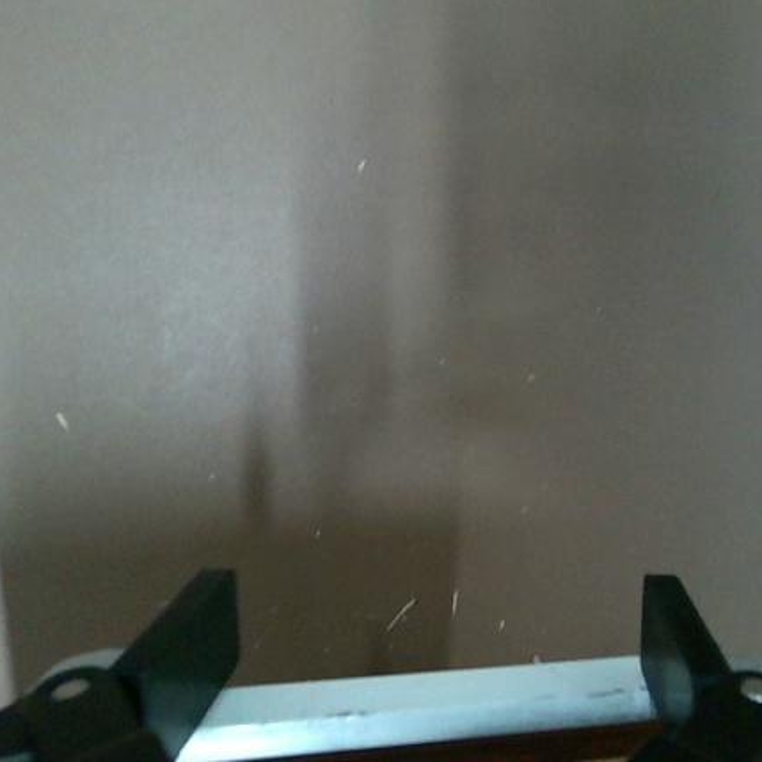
Operator: whats the distance to the white handle seen at 441,706 from the gripper fingers
Use cm.
Robot: 2.8 cm.
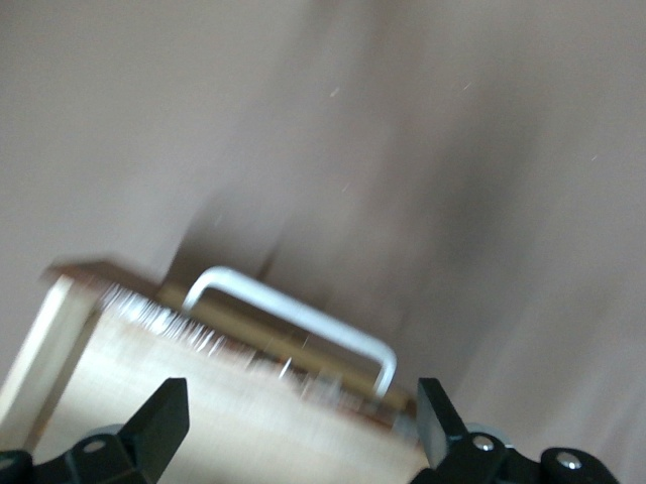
Operator: whats the distance to the handle seen at 303,318 from the gripper fingers
(A) 8.7 cm
(B) 15.5 cm
Robot: (B) 15.5 cm
